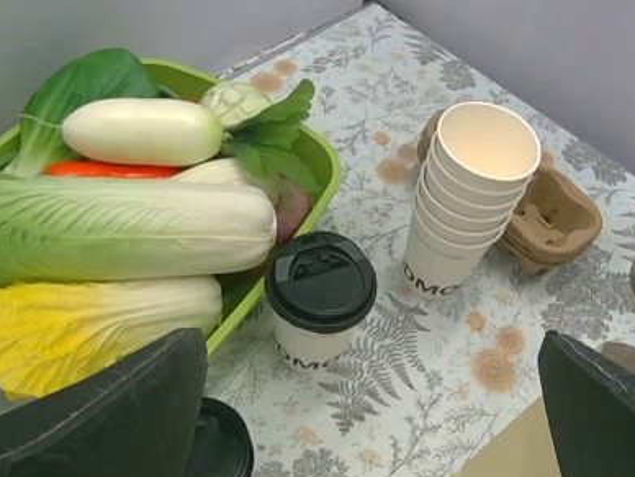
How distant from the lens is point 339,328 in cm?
49.7

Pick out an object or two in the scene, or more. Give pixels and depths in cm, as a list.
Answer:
- loose black lid [213, 458]: 50.2 cm
- takeout coffee [321, 299]: 49.9 cm

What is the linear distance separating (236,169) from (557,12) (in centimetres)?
49.7

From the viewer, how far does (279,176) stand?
595 millimetres

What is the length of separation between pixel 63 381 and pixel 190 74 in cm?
36.1

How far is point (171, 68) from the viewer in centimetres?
69.9

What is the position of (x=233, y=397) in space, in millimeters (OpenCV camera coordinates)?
(-73, 139, 566)

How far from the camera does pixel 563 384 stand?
128 mm

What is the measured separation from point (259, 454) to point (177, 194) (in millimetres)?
224

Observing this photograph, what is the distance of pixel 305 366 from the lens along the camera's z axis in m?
0.572

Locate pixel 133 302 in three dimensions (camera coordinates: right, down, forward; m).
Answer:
(-0.142, 0.050, 0.510)

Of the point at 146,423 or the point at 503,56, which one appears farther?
the point at 503,56

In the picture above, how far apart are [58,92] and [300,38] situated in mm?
394

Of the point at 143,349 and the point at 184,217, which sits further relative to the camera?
the point at 184,217

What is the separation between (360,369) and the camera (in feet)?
1.948

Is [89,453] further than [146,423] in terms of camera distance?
No

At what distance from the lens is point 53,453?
0.275ft

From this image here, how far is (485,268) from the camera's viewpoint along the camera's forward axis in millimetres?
684
